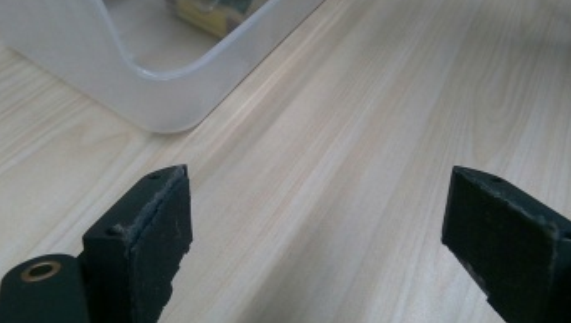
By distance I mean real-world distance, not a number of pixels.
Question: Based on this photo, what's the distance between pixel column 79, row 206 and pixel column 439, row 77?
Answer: Roughly 22.2 centimetres.

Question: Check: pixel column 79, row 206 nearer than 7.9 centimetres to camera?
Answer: No.

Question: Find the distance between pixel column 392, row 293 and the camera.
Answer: Roughly 15.8 centimetres.

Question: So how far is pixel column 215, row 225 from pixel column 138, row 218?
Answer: Roughly 9.7 centimetres.

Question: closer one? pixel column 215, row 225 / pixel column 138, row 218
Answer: Pixel column 138, row 218.

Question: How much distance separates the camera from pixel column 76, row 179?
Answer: Roughly 16.7 centimetres.

